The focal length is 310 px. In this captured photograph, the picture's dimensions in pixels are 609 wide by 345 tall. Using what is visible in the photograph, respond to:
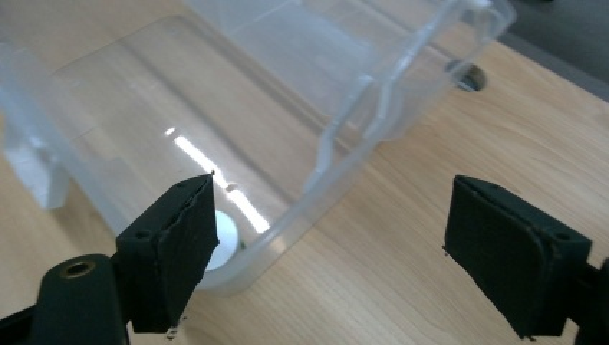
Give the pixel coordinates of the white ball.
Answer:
(226, 237)

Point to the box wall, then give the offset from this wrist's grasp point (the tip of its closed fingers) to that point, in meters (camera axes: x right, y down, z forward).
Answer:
(323, 187), offset (0.007, 0.006, 0.143)

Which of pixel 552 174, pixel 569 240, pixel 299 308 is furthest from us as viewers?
pixel 552 174

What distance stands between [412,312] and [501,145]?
0.660ft

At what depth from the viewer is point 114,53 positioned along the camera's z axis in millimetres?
354

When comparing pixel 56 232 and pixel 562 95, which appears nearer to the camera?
pixel 56 232

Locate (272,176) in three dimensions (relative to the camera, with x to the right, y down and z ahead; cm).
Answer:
(-2.9, 0.4, 28.8)

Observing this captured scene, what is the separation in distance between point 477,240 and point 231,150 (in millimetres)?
248

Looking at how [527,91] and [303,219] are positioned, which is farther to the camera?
[527,91]

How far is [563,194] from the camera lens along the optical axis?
0.297m

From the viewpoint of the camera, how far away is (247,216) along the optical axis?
0.267m

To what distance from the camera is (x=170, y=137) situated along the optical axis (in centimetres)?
30.1

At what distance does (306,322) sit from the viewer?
22.9cm

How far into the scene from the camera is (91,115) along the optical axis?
30.9 centimetres

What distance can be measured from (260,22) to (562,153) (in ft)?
1.223

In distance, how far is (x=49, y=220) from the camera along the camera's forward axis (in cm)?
25.5

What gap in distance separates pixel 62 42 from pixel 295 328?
1.319 ft

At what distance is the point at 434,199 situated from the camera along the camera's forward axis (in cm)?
28.6

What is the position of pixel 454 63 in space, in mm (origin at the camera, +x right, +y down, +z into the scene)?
(183, -132, 378)
